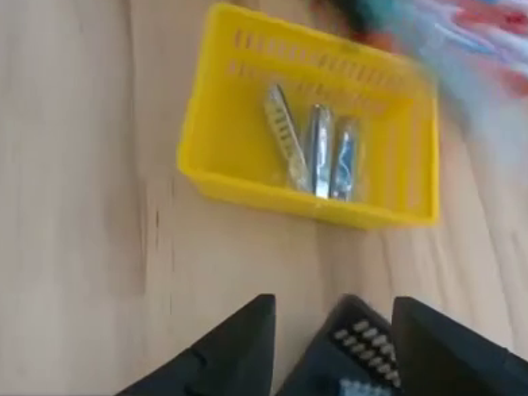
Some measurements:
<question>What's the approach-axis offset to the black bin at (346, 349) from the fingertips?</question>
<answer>13.4 cm.</answer>
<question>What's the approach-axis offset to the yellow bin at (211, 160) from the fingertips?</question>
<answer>19.0 cm.</answer>
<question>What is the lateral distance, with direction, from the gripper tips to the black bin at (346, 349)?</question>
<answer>Right by 1.7 cm.</answer>
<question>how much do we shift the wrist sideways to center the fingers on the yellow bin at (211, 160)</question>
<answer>Left by 6.9 cm.</answer>
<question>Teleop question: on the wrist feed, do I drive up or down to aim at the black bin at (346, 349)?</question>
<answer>Down.</answer>
